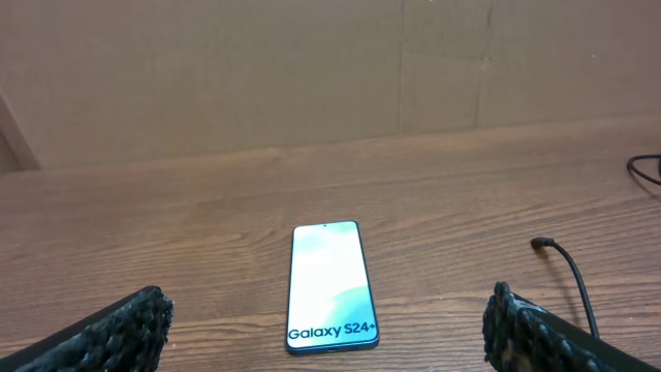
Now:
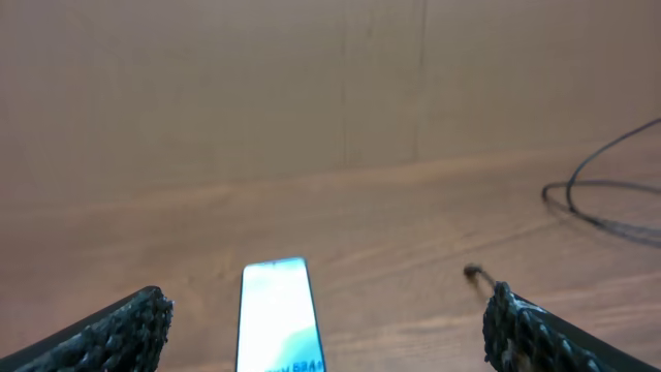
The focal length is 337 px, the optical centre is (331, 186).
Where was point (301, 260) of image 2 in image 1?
[353, 224]
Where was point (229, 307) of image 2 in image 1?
[281, 264]
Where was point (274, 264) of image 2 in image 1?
[325, 226]
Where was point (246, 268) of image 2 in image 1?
[296, 229]
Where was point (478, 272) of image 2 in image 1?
[549, 246]
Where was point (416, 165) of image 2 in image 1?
[476, 132]
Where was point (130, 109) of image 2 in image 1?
[186, 69]
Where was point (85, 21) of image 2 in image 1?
out of view
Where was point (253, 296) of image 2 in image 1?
[304, 254]
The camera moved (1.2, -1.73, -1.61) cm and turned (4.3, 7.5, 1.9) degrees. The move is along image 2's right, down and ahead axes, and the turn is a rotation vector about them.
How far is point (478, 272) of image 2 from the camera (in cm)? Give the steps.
In image 1: (549, 246)
Lens distortion: small
Corrected for the turn = (549, 246) rotated by (-4.3, -7.5, -1.9) degrees = (496, 261)
Parallax in x = 496 - 478 = 18 px
Pixels from centre = 496 - 331 = 165 px
Depth = (focal length * move right - pixels from centre * move ahead) / parallax = (337 * 1.2 - 165 * (-1.61)) / 18 = (404.4 - (-265.65)) / 18 = 670.05 / 18 = 37.2 cm
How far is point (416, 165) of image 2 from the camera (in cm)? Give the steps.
In image 1: (476, 132)
Lens distortion: small
Corrected for the turn = (476, 132) rotated by (-4.3, -7.5, -1.9) degrees = (424, 156)
Parallax in y = 156 - 165 = -9 px, too small to triangulate
Depth: about 65.9 cm
